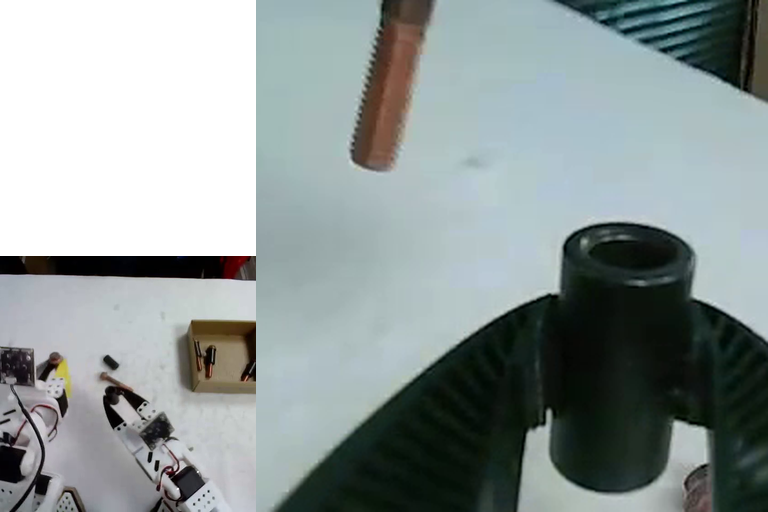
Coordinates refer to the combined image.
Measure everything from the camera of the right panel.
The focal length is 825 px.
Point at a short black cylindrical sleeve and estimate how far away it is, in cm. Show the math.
Pixel: (624, 385)
Endpoints: (607, 493), (634, 224)
Span in the image = √((634 − 607)² + (493 − 224)²) = 270 px
Actual span ≈ 4.2 cm
Depth = focal length × actual span ÷ span in the image = 825 × 4.2 ÷ 270 = 12.8 cm
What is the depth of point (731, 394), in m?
0.11
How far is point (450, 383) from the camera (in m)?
0.11
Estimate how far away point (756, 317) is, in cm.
34.1
